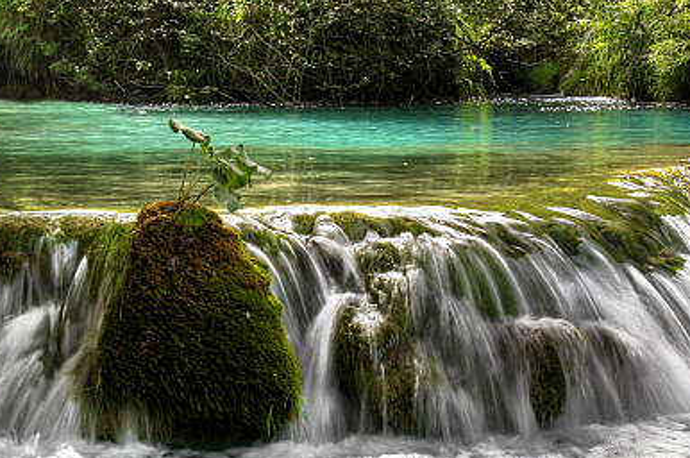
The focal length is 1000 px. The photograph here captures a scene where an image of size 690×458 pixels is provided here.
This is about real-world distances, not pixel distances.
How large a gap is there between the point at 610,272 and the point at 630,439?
1.20 meters

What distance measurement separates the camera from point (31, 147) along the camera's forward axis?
9.40 metres

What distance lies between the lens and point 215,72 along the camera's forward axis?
17.3 meters

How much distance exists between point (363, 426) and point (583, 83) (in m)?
17.5

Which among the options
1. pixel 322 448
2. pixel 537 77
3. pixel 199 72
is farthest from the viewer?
pixel 537 77

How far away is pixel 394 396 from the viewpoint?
4656 millimetres

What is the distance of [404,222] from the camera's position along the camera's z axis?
525 centimetres

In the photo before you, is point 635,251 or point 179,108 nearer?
point 635,251

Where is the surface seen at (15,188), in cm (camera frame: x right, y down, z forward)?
(-208, -25, 639)

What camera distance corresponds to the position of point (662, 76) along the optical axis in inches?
708

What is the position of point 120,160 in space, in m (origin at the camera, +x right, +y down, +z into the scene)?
(-1.87, -0.57, 8.41)

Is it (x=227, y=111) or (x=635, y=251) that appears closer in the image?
(x=635, y=251)

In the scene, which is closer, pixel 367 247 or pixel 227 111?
pixel 367 247

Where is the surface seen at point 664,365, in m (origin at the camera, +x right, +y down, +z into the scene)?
(1.66, 0.71, 5.13)

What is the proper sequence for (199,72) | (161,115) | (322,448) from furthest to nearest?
(199,72) > (161,115) > (322,448)

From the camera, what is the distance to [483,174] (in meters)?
7.53

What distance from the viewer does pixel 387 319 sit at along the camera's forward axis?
4.84 metres

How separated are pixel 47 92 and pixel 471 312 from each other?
610 inches

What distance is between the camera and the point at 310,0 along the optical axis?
16.9 m

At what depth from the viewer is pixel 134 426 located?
4467mm

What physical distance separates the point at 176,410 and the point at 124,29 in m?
14.2

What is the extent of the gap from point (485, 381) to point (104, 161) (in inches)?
179

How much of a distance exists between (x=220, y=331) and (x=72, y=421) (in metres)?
0.76
